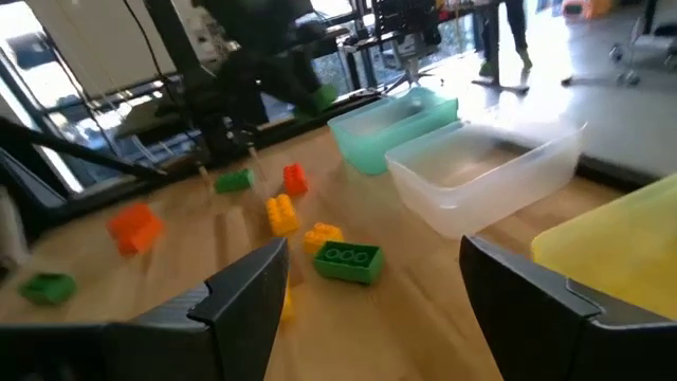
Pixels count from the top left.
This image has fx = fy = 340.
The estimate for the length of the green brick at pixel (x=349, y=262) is seven centimetres.
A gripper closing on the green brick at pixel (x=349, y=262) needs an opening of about four centimetres.
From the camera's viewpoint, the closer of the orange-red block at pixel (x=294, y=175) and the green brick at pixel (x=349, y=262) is the green brick.
